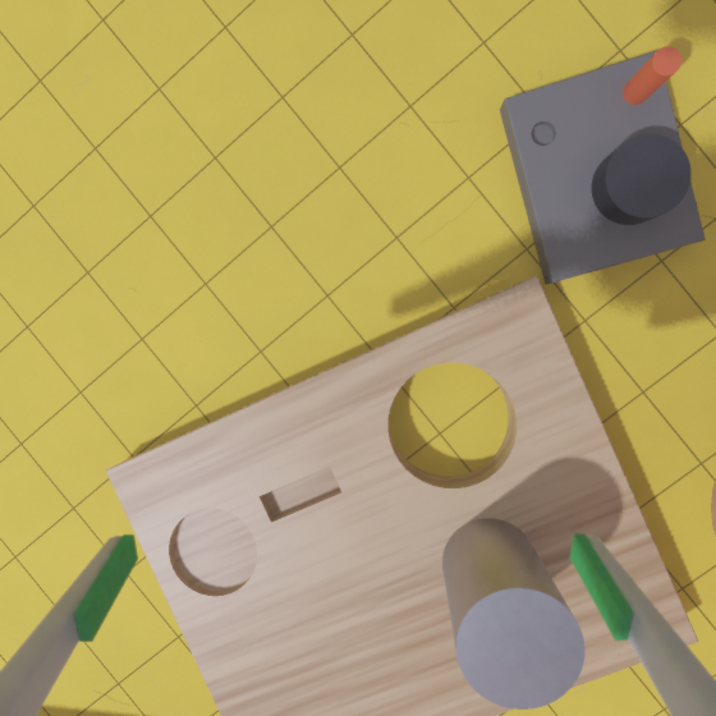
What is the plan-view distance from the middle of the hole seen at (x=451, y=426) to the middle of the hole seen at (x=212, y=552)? Approximately 102 millimeters
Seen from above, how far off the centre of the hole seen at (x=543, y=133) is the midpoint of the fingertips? Approximately 126 millimeters
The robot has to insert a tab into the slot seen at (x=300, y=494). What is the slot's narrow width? Approximately 11 millimeters
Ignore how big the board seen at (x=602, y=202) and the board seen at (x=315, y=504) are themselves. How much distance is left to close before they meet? Approximately 5 millimeters
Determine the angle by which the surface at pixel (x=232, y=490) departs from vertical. Approximately 90 deg
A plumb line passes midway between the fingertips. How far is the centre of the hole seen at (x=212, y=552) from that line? Approximately 74 millimeters
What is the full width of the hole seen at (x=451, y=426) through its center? Approximately 46 millimeters
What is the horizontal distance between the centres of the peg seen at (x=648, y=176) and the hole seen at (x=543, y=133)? Approximately 35 millimeters
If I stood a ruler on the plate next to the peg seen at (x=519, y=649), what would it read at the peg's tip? Approximately 51 millimeters
